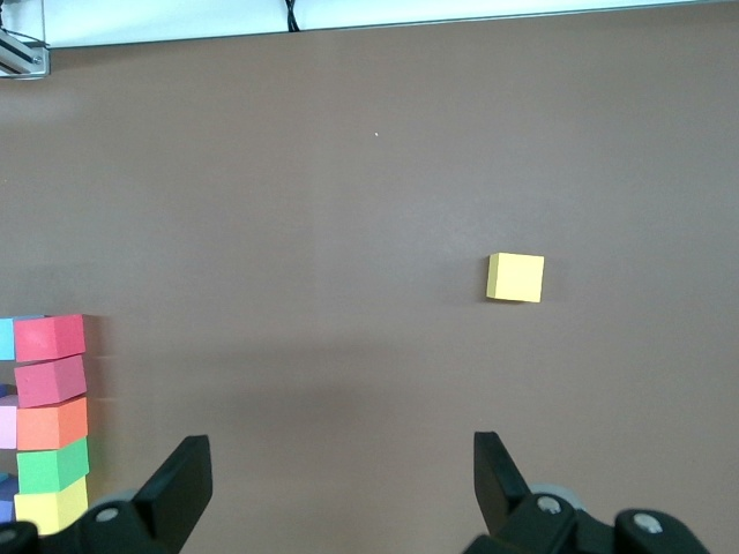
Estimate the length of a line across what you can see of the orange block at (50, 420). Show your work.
True span ≈ 6.4 cm
Opposite edges: (48, 405), (56, 448)
Span in the image = sqrt((56 - 48)^2 + (448 - 405)^2) = 44 px
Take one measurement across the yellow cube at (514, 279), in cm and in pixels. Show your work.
True span ≈ 6.2 cm
Opposite edges: (513, 300), (517, 254)
Span in the image = sqrt((517 - 513)^2 + (300 - 254)^2) = 46 px
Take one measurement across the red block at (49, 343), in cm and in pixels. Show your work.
True span ≈ 5.9 cm
Opposite edges: (47, 318), (51, 359)
Span in the image = sqrt((51 - 47)^2 + (359 - 318)^2) = 41 px
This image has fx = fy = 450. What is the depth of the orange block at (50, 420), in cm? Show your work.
Distance = focal length * true span / span in the image = 450 * 6.4 / 44 = 65.5 cm
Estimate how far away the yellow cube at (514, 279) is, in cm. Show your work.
Distance = focal length * true span / span in the image = 450 * 6.2 / 46 = 60.7 cm
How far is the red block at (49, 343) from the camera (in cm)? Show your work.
Distance = focal length * true span / span in the image = 450 * 5.9 / 41 = 64.8 cm
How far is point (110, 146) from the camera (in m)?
0.691
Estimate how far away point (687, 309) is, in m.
0.643
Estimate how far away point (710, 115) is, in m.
0.639
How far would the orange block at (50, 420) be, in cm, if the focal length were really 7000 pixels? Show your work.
Distance = focal length * true span / span in the image = 7000 * 6.4 / 44 = 1018.2 cm
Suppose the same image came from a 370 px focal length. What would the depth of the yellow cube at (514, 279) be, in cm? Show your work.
Distance = focal length * true span / span in the image = 370 * 6.2 / 46 = 49.9 cm
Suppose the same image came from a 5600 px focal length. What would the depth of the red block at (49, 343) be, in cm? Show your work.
Distance = focal length * true span / span in the image = 5600 * 5.9 / 41 = 805.9 cm
